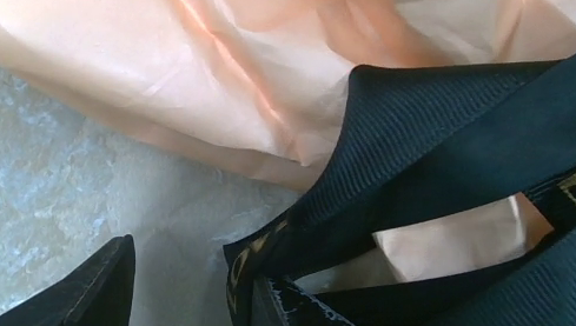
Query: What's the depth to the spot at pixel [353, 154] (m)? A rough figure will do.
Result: That's 0.10 metres.
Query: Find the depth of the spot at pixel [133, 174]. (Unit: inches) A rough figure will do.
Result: Looks like 6 inches.
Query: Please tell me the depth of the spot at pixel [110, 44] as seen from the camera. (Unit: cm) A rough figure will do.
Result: 10 centimetres or so.
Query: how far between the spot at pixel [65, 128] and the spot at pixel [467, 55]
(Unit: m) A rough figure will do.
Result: The distance is about 0.12 metres.
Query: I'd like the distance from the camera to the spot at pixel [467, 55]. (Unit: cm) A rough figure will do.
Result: Somewhere near 11 centimetres.
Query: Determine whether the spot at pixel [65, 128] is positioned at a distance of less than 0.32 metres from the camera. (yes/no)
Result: yes
